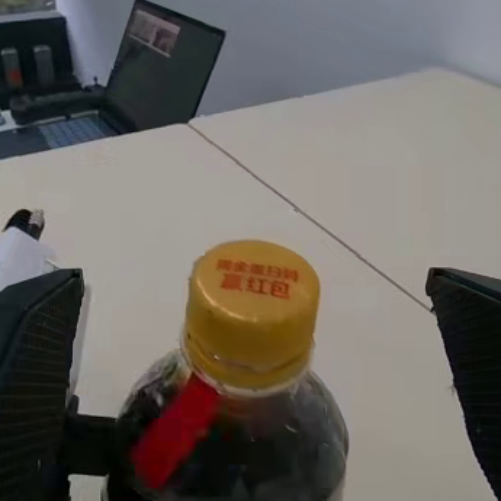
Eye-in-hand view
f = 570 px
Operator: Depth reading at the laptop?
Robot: Close to 91.3 cm.
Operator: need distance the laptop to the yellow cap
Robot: Looks like 85.5 cm.
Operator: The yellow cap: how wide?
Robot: Just about 2.5 cm.
